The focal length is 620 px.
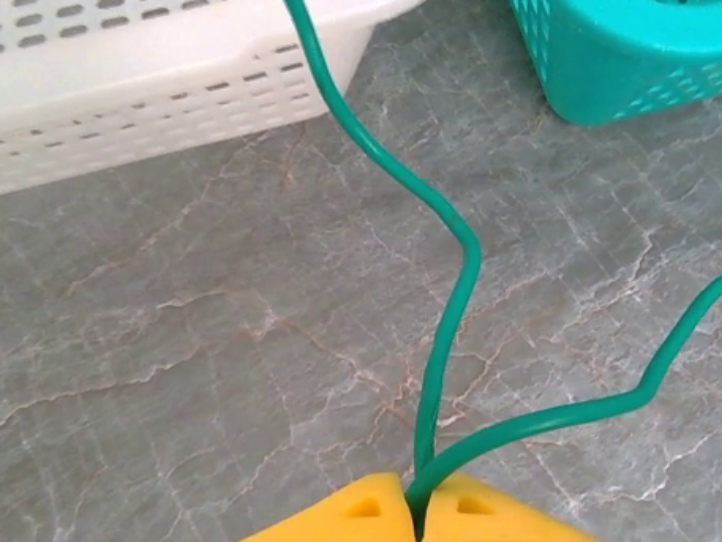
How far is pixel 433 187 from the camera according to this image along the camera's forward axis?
9.09 inches

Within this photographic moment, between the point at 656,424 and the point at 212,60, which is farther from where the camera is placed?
the point at 656,424

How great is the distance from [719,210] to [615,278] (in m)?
0.050

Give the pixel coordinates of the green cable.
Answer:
[473,259]

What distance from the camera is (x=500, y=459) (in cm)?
20.3

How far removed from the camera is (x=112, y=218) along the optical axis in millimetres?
234

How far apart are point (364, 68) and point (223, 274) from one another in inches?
3.82

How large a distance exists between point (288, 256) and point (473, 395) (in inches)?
3.22

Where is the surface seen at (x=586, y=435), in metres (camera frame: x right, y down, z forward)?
(0.076, 0.056, 0.203)

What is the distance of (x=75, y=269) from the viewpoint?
9.04 inches

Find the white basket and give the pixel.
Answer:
(149, 105)

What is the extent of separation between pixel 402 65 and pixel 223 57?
130mm

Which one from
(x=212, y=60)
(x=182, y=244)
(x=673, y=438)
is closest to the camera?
(x=212, y=60)

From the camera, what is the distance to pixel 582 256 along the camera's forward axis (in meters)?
0.221

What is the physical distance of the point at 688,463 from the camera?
19.9 centimetres

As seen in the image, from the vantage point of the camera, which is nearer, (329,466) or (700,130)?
(329,466)

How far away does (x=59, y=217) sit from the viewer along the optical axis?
0.236 metres

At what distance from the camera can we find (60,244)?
23.3 centimetres

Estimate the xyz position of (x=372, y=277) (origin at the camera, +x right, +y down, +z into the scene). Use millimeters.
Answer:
(4, 2, 223)
